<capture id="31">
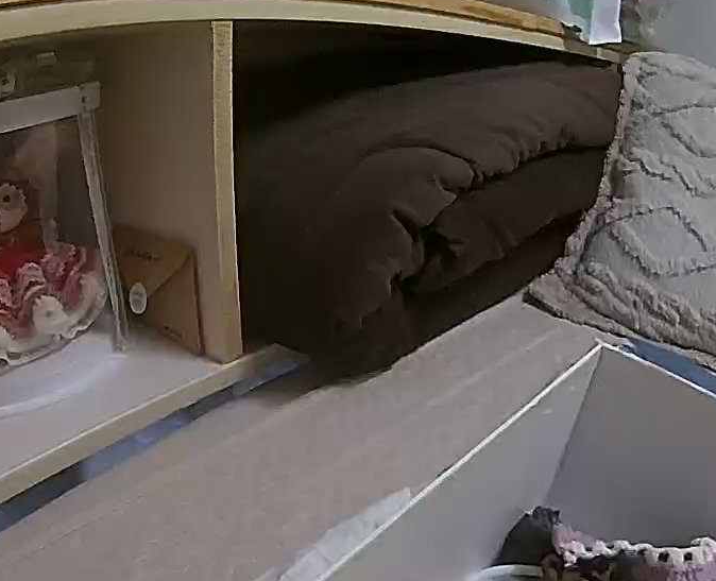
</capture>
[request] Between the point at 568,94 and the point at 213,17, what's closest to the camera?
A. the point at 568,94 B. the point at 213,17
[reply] B
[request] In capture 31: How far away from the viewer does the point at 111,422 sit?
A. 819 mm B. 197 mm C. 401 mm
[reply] C
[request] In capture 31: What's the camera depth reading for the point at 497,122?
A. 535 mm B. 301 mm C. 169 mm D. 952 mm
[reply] A
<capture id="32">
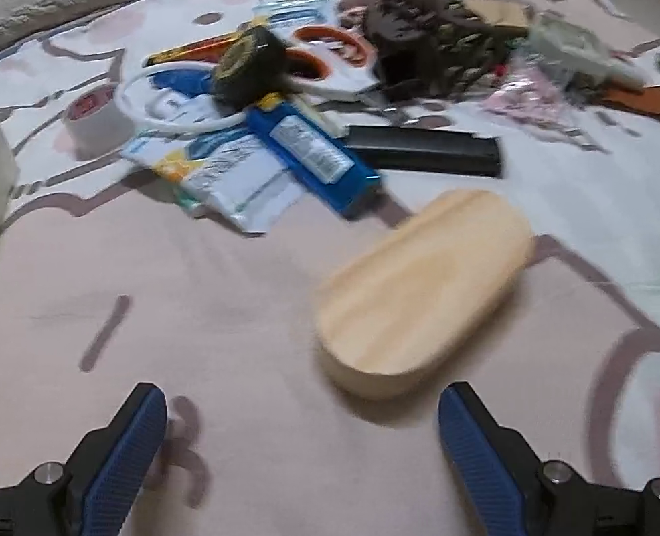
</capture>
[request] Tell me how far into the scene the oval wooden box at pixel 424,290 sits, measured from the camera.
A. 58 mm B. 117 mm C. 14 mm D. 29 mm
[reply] B
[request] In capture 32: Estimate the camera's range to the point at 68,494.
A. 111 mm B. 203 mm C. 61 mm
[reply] C
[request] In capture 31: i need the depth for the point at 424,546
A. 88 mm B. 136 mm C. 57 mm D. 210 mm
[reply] D
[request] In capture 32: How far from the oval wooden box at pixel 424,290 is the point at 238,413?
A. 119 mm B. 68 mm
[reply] B
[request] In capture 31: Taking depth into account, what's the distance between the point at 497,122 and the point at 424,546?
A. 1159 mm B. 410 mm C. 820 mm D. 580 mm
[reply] B
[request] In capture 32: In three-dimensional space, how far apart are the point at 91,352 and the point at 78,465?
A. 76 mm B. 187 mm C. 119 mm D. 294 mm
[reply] A
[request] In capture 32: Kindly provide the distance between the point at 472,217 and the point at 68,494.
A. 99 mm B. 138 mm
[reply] B
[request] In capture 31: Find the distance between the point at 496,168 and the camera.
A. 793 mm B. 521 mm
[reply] B
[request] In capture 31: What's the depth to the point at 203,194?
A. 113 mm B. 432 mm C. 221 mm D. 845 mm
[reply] B
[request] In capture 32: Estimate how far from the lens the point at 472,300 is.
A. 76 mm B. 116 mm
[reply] B
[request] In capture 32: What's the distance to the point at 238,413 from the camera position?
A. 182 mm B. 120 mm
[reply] B
